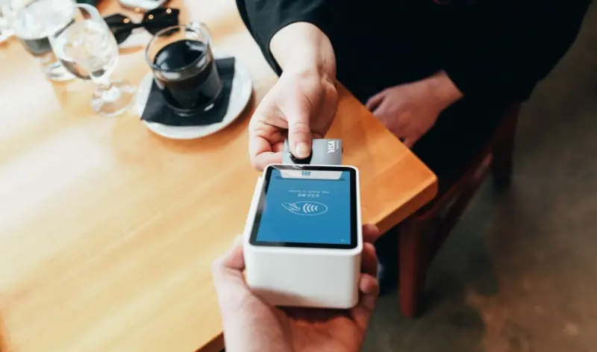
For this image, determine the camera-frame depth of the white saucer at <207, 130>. 0.981 meters
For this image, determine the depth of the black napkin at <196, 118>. 0.995 meters
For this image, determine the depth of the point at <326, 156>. 0.847 meters
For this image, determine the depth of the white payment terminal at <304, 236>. 0.755 meters
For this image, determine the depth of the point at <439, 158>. 1.139 meters
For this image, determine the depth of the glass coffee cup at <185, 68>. 0.954 meters
